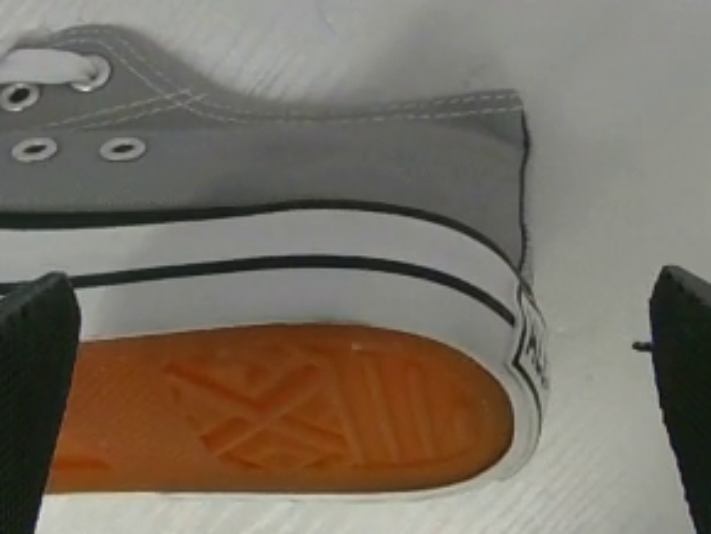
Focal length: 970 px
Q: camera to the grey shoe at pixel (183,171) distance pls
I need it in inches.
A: 7.2 inches
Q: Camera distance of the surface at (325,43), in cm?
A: 21.5 centimetres
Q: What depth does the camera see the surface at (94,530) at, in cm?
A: 24.4 centimetres
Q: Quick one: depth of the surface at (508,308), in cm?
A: 16.5 centimetres
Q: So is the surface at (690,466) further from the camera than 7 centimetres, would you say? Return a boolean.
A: True
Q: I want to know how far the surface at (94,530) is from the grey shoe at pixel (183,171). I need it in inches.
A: 4.2 inches
